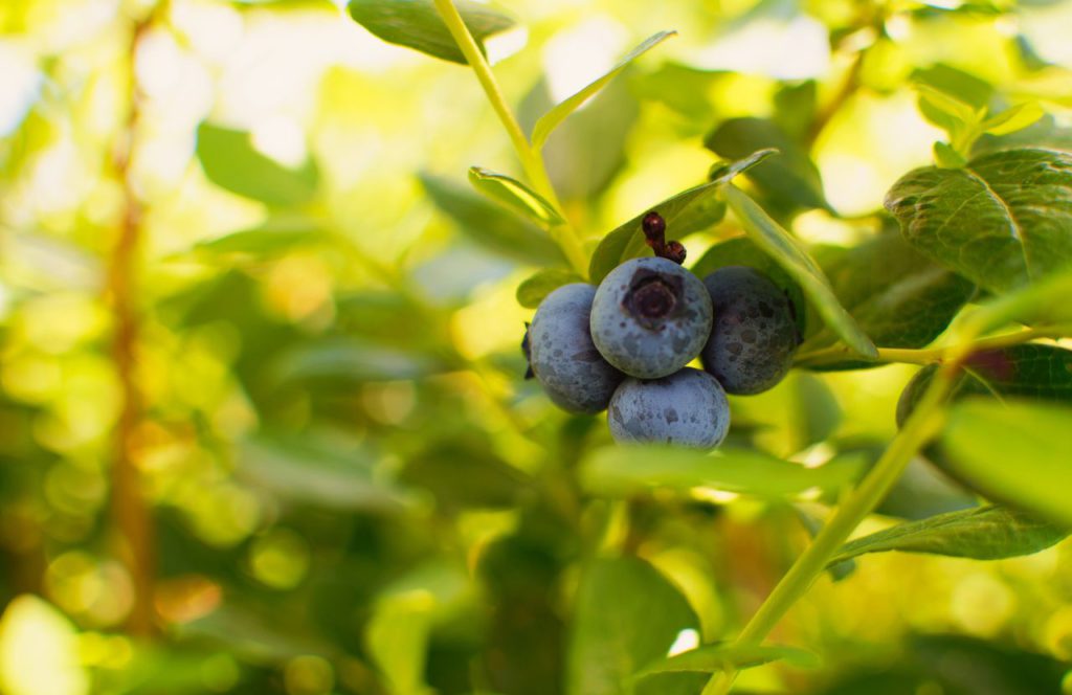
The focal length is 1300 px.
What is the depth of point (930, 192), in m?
0.155
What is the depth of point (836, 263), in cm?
18.2
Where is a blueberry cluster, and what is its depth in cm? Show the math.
Location: (660, 345)
Opposite edges: (527, 356), (797, 333)
Size in the image = sqrt((797 - 527)^2 + (356 - 333)^2) = 271 px
Actual size ≈ 3.3 cm
Distance = focal length * actual size / size in the image = 1300 * 3.3 / 271 = 15.8 cm
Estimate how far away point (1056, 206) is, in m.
0.147
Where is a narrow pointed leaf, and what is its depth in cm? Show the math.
Location: (798, 269)
Opposite edges: (727, 183), (873, 357)
Size in the image = sqrt((873 - 727)^2 + (357 - 183)^2) = 227 px
Actual size ≈ 2.4 cm
Distance = focal length * actual size / size in the image = 1300 * 2.4 / 227 = 13.7 cm
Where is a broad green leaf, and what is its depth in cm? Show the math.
Location: (709, 471)
Opposite edges: (580, 469), (858, 473)
Size in the image = sqrt((858 - 580)^2 + (473 - 469)^2) = 278 px
Actual size ≈ 2.7 cm
Distance = focal length * actual size / size in the image = 1300 * 2.7 / 278 = 12.6 cm
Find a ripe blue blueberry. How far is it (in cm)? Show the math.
Location: (749, 331)
Opposite edges: (742, 266), (755, 393)
Size in the image = sqrt((755 - 742)^2 + (393 - 266)^2) = 128 px
Actual size ≈ 1.5 cm
Distance = focal length * actual size / size in the image = 1300 * 1.5 / 128 = 15.2 cm
